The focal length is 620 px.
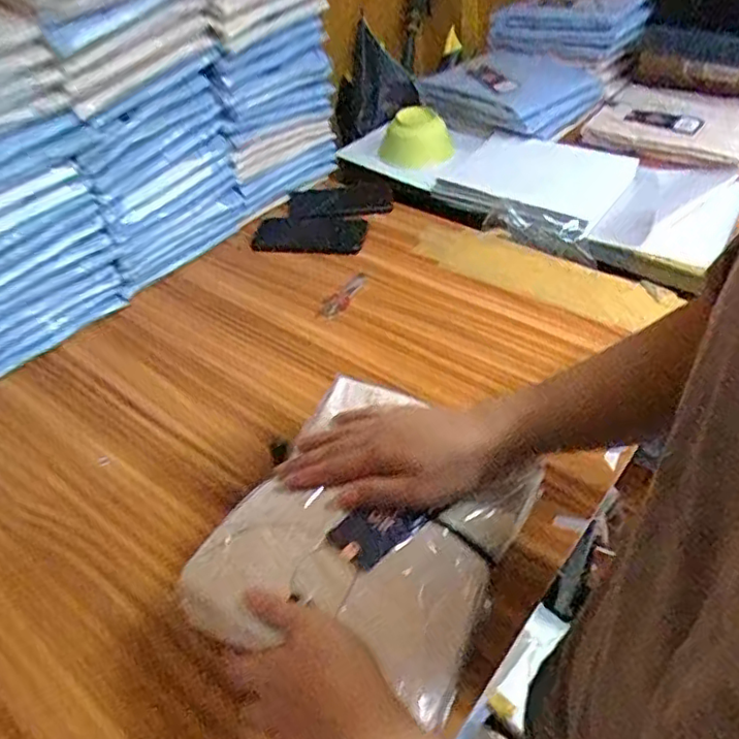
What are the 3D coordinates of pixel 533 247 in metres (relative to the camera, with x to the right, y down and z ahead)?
(0.234, -0.175, 0.892)

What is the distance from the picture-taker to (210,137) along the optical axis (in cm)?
89.7

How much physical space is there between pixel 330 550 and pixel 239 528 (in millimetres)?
80

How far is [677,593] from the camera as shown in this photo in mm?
284

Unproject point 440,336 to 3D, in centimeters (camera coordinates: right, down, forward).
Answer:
(9.1, -4.2, 80.1)

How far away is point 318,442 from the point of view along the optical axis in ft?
1.854

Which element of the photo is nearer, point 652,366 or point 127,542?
point 652,366

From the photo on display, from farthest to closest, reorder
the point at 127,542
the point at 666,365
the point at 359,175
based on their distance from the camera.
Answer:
the point at 359,175 → the point at 127,542 → the point at 666,365

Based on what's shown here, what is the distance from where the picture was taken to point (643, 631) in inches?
12.06

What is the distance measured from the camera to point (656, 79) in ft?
3.720

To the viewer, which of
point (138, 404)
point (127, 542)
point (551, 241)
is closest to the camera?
point (127, 542)

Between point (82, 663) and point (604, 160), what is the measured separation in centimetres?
108.0

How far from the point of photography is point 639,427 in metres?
0.505

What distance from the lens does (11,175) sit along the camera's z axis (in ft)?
2.332

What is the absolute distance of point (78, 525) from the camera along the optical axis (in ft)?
1.991

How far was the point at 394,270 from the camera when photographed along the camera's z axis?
0.892 meters

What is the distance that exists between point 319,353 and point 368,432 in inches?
10.04

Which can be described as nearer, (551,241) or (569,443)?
(569,443)

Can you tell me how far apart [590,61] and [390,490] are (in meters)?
0.995

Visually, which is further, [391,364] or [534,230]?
[534,230]

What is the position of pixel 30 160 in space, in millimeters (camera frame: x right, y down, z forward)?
(-390, -240, 716)

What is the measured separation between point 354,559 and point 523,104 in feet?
2.942

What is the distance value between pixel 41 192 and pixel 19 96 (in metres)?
0.108
